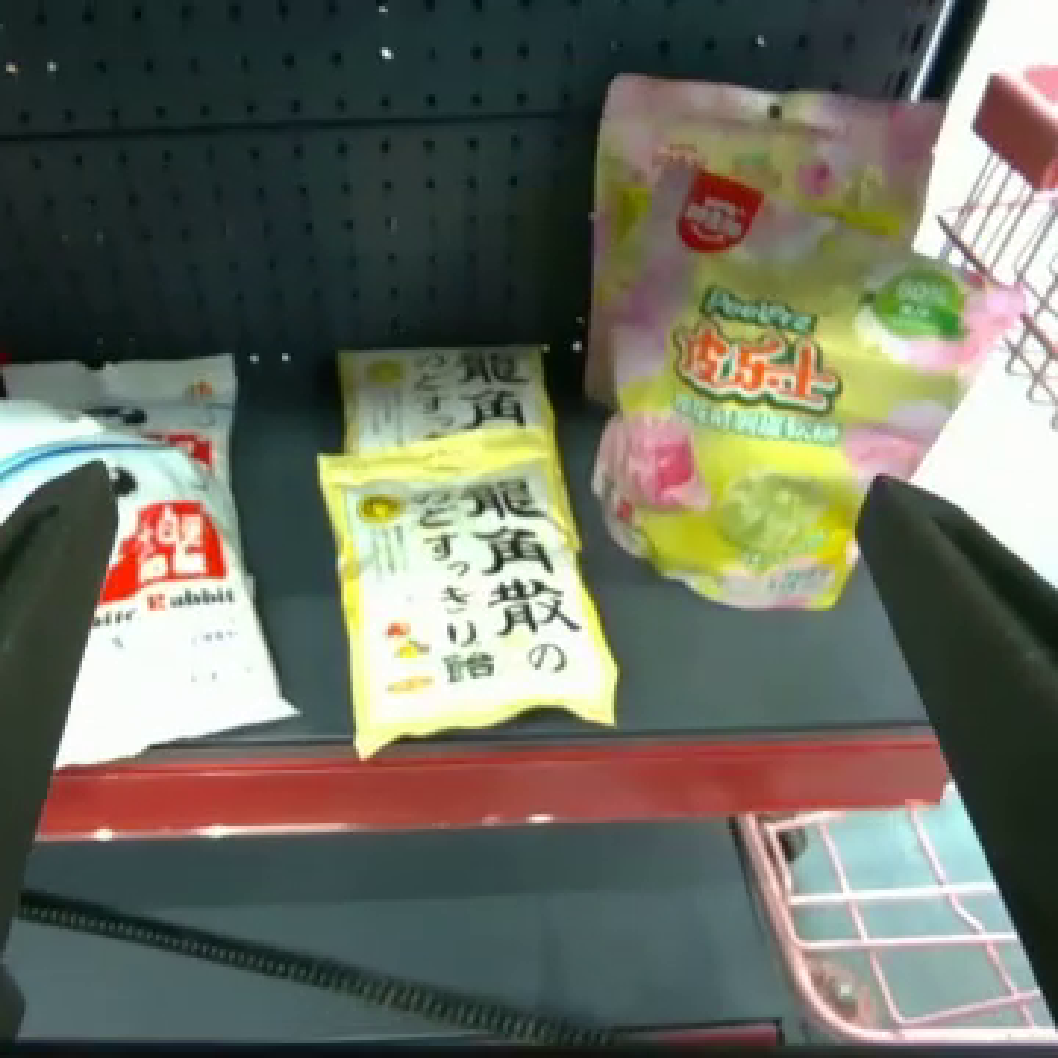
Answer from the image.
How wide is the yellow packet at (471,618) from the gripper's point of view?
4.5 in

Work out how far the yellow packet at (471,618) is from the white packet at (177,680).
5.4 in

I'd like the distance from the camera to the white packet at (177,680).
16.6 in

